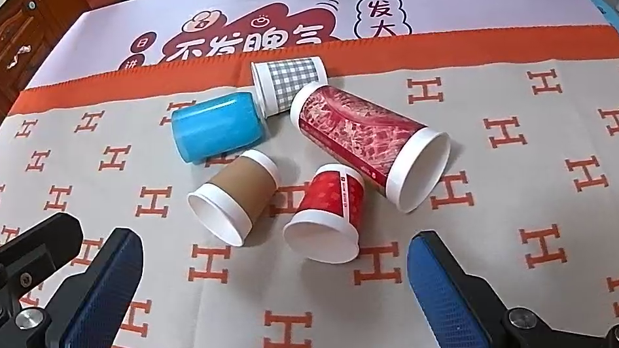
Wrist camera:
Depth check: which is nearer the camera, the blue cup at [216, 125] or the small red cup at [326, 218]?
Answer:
The small red cup is nearer the lens.
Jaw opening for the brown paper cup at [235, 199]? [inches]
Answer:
I'd put it at 2.5 inches.
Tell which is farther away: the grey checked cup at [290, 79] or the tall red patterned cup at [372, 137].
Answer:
It's the grey checked cup.
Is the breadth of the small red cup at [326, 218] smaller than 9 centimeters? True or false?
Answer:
true
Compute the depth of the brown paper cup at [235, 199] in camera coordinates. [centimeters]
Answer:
About 39.6 centimeters.
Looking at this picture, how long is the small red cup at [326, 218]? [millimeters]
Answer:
99 millimeters end to end.
